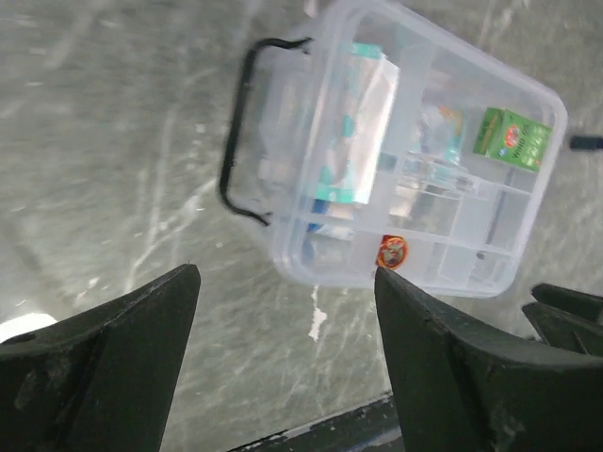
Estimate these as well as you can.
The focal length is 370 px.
Query: What's the straight distance from the point at <212, 434> over to the point at <144, 242> in cm?
Result: 21.2
Query: does the point at <212, 434> sit closer to the lens than the point at <144, 242> does
Result: no
Query: Estimate the camera's range to the point at <299, 438>. (in cm)
Result: 41.5
Query: How far back from the lens is the point at <43, 194> in cm?
Result: 25.4
Query: depth from camera for the point at <374, 414>
(in cm)
Result: 45.9
Query: what's the gap in depth from the point at <469, 411> to the point at <297, 392>
(in cm)
Result: 33.3
